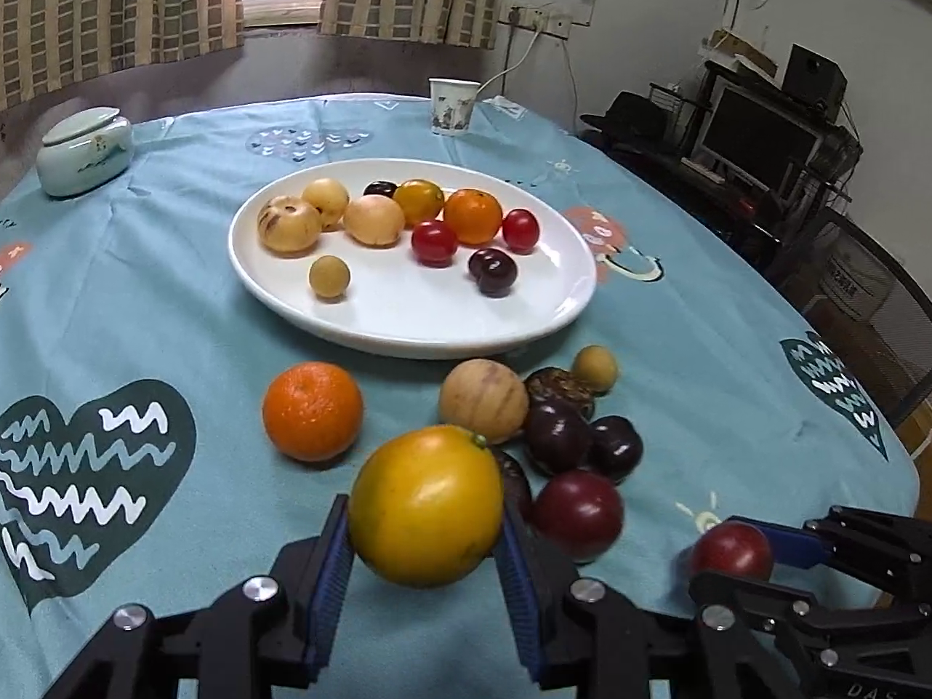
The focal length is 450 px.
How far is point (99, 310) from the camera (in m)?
0.247
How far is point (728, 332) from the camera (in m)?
0.316
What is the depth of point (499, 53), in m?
1.032
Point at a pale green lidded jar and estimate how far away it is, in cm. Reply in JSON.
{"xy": [85, 152], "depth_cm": 34.5}
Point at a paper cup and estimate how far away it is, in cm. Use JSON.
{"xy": [452, 106], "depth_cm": 53.3}
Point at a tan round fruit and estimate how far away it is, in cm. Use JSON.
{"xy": [483, 401], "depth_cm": 19.6}
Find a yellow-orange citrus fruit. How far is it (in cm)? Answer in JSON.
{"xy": [427, 505], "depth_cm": 9.3}
